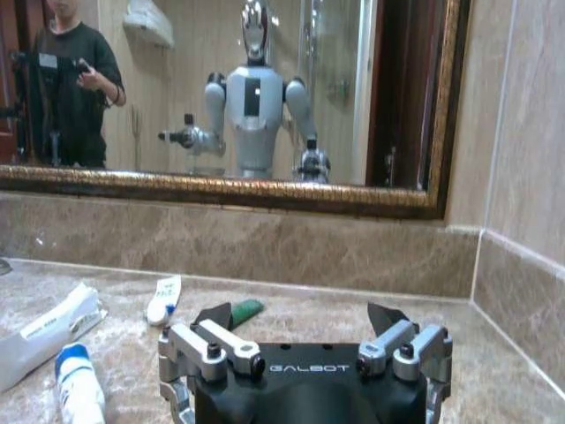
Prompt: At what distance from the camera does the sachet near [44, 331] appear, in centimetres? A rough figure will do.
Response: 40 cm.

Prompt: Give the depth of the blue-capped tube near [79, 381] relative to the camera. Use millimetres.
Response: 325 mm.

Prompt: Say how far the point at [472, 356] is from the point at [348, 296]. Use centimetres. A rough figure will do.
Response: 23 cm.

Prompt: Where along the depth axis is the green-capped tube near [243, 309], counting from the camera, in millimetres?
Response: 525 mm.

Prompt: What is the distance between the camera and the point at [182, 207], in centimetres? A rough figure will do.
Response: 65 cm.

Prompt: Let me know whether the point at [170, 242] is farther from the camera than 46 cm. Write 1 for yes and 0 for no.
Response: 1

